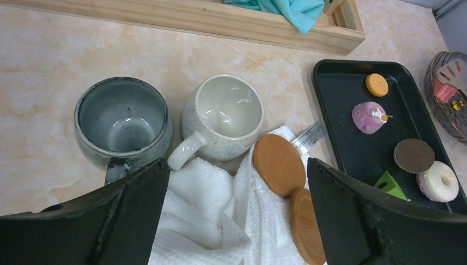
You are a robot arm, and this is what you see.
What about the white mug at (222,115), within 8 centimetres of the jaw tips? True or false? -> False
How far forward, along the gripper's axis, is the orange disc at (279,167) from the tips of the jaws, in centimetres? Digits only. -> 8.7
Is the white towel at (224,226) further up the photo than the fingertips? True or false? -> False
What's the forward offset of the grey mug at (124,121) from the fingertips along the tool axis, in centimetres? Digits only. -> 11.7
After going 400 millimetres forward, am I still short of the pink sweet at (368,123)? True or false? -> False
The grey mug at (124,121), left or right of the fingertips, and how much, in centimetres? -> 14.0 left
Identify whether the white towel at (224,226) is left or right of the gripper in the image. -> left
